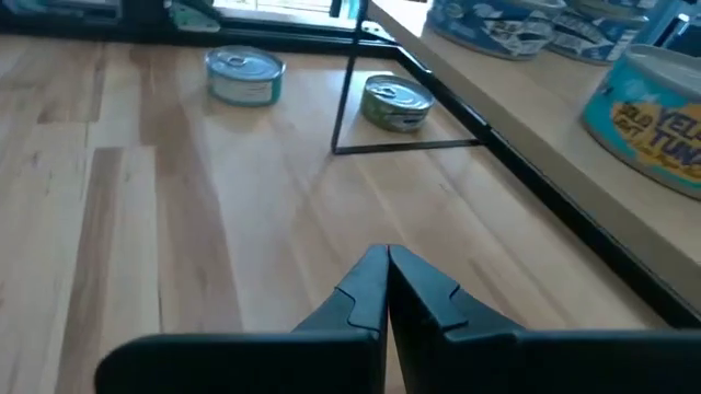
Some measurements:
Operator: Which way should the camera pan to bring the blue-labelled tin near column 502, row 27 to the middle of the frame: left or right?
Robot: right
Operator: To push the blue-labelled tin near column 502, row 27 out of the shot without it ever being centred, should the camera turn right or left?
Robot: left
